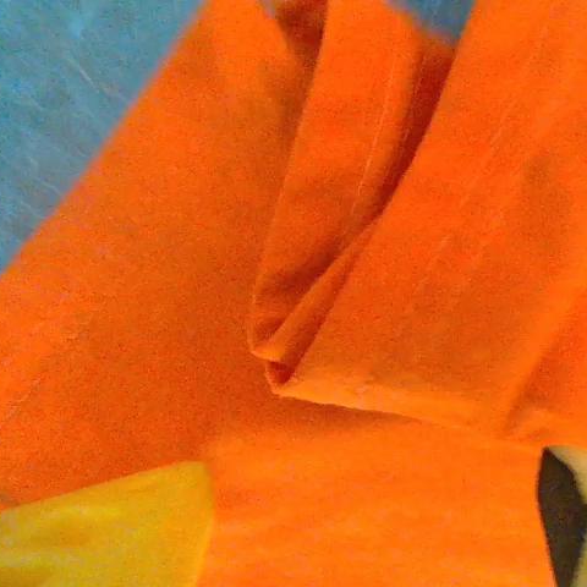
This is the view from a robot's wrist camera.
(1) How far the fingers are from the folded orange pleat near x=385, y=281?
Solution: The folded orange pleat near x=385, y=281 is 3.7 cm away.
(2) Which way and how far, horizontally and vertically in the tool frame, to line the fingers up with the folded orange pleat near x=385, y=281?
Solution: Move 0.2 cm right and 3.3 cm up.
